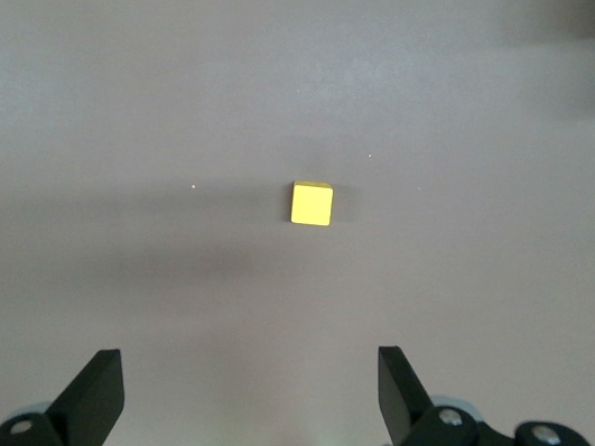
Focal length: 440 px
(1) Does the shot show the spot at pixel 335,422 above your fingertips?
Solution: No
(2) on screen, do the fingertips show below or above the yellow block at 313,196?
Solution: Below
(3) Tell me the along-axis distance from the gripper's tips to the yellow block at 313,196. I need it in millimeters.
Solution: Roughly 401 mm
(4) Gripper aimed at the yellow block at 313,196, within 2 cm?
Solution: No
